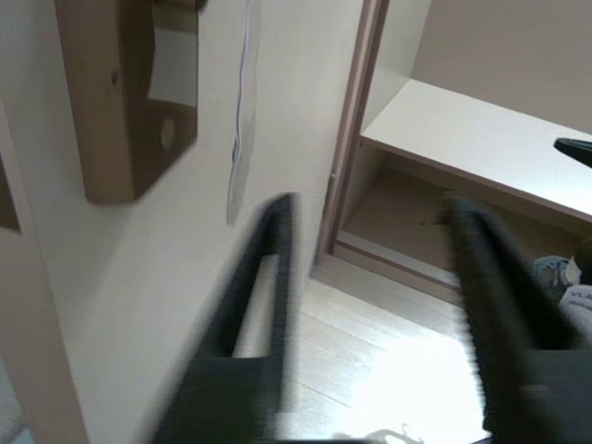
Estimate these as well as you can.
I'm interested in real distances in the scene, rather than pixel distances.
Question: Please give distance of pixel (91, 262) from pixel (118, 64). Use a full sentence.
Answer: The Euclidean distance from pixel (91, 262) to pixel (118, 64) measures 11 cm.

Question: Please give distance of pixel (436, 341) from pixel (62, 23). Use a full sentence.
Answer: The Euclidean distance from pixel (436, 341) to pixel (62, 23) measures 125 cm.

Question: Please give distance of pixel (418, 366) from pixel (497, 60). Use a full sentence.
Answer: The Euclidean distance from pixel (418, 366) to pixel (497, 60) measures 87 cm.

